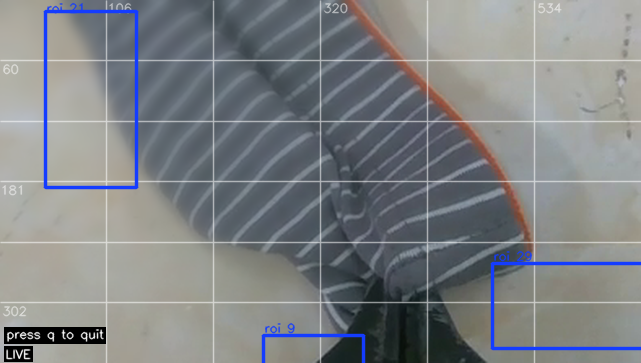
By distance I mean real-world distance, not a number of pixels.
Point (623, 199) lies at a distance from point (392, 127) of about 57 mm.
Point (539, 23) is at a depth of 173 mm.
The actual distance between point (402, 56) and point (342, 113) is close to 23 mm.
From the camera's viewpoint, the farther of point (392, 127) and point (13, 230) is point (13, 230).
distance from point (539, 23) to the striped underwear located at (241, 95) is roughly 77 mm
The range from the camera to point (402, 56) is 182 mm.
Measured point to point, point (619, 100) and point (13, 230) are 164 mm apart.
